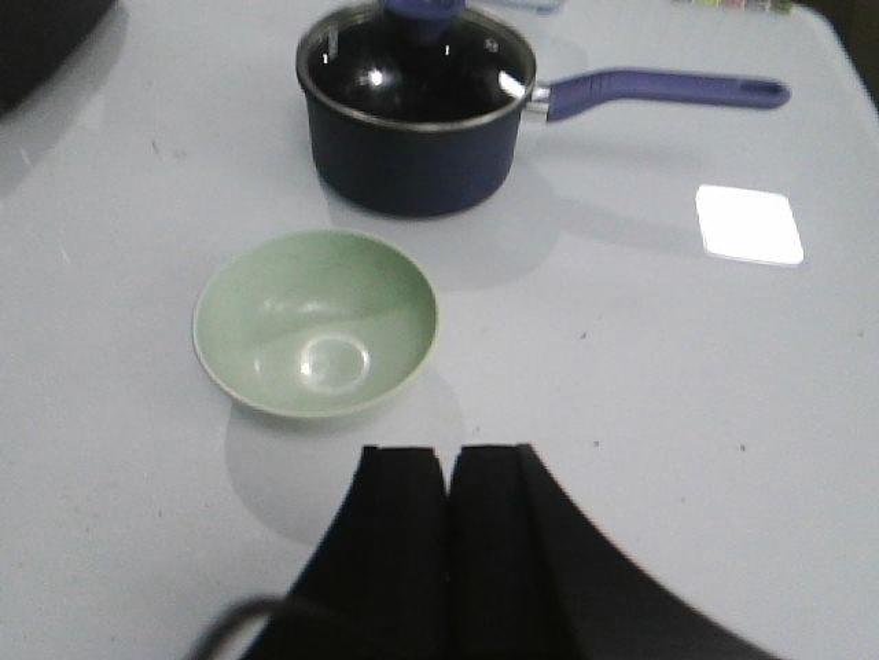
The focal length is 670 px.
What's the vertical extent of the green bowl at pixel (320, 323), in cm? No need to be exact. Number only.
5
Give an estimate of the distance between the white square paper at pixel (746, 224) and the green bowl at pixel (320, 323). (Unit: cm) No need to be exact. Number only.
34
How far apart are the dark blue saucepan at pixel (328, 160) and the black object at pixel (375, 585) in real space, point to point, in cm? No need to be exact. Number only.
45
